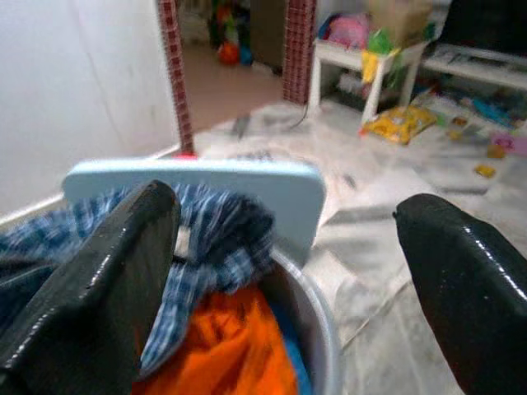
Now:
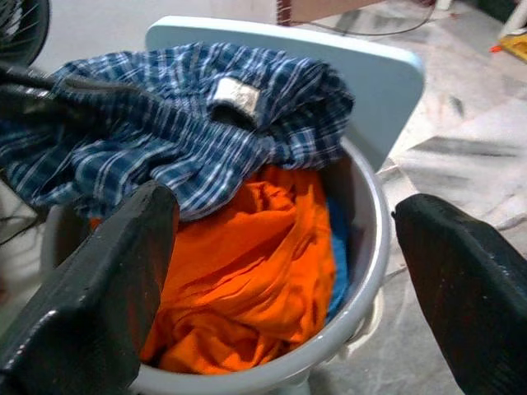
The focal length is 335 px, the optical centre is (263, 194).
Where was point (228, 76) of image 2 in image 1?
hidden
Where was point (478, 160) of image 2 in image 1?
[379, 223]
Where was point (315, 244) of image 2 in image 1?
[272, 356]
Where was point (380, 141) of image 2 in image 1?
[300, 238]
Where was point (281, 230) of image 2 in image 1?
[239, 355]
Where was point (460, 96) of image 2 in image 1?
[348, 172]
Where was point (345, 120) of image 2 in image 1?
[270, 235]
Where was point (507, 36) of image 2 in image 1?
[367, 123]
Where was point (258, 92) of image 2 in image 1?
[188, 233]
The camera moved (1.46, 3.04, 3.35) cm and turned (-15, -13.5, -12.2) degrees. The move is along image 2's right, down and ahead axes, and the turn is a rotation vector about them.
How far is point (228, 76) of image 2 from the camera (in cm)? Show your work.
In image 1: hidden, so can't triangulate
Depth by eye ≈ 27.6 cm
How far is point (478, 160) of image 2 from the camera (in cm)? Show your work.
In image 1: (379, 223)
Lens distortion: small
Without the rotation = (379, 223) rotated by (15, 13.5, 12.2) degrees = (477, 169)
Disparity in y = 169 - 160 = 9 px, too small to triangulate
Depth by eye ≈ 109.2 cm
